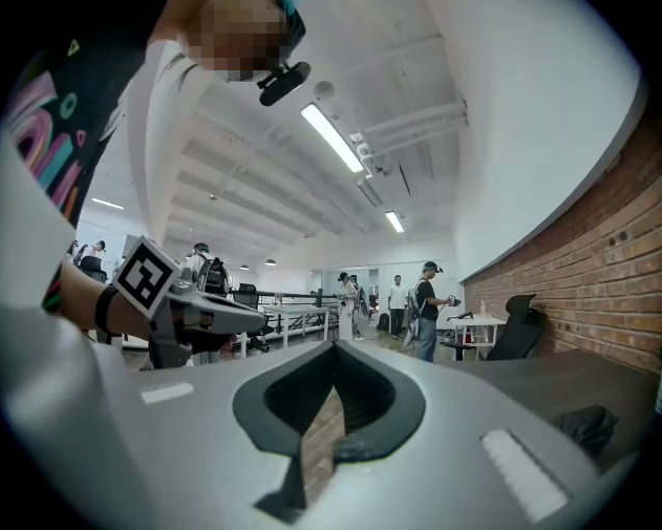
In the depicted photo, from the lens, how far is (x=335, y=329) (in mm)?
3790

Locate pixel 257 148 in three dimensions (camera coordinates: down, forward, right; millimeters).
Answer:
(-1948, 2163, -1245)

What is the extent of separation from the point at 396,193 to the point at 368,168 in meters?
0.804

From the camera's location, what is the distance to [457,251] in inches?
124.01

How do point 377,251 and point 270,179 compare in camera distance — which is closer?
point 270,179

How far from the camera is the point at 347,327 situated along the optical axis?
3178 millimetres

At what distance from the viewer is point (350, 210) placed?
4.135 meters

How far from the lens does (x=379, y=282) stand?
4.691m

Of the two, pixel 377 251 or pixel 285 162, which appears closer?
pixel 285 162

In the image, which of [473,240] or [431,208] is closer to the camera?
[473,240]

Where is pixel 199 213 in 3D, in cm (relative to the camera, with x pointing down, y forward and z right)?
(-141.0, 356.2, -364.7)

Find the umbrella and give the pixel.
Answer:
[588, 425]

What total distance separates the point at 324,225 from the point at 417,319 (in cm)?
377.5

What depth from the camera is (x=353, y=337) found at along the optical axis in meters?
3.162

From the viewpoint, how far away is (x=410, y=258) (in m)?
4.265

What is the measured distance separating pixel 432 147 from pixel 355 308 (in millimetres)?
3204

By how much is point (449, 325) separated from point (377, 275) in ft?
8.214

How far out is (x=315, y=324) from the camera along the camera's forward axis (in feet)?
12.983
